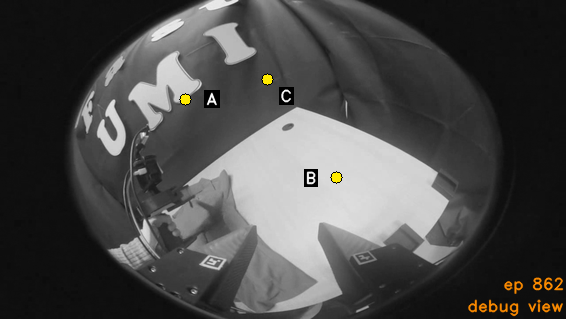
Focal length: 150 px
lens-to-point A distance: 17.7 inches
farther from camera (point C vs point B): Point C
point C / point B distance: 22.9 inches
